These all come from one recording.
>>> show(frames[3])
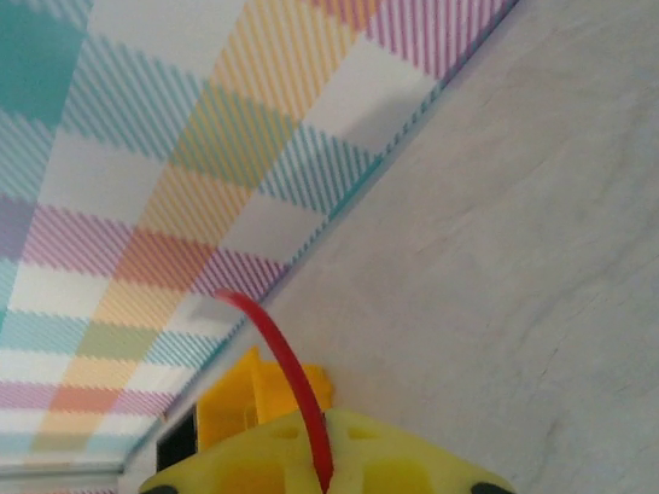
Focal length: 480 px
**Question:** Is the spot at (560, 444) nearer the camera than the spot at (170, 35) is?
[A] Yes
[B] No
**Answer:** A

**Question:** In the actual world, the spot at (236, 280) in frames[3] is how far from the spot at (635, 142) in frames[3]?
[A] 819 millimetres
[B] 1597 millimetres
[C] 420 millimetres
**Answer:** C

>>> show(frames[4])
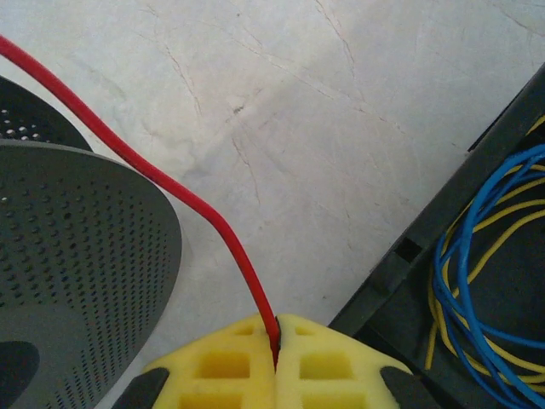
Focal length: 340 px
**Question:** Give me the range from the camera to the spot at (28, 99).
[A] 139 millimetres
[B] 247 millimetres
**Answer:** A

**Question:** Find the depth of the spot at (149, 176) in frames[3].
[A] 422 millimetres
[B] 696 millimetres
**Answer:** A

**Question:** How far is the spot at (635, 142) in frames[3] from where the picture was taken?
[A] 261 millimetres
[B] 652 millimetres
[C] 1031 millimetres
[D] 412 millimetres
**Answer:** A

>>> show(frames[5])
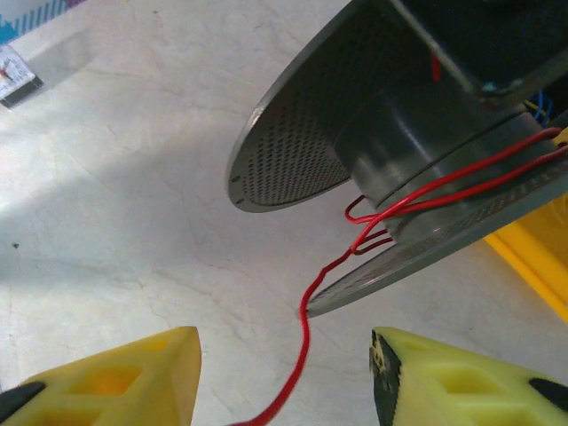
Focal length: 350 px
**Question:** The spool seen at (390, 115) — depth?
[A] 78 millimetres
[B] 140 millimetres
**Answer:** B

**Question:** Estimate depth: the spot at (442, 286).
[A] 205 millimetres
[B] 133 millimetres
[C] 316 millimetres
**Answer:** C

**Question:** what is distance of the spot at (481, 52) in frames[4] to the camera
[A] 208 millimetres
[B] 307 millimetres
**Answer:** A

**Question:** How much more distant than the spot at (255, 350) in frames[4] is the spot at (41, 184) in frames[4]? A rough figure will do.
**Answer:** 21 millimetres

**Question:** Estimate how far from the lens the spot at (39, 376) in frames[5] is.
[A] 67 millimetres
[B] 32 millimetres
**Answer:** A

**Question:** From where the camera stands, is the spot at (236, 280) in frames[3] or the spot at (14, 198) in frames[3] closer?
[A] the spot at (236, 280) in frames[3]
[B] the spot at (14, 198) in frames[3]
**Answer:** B

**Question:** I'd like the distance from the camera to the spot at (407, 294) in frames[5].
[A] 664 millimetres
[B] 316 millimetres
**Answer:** B

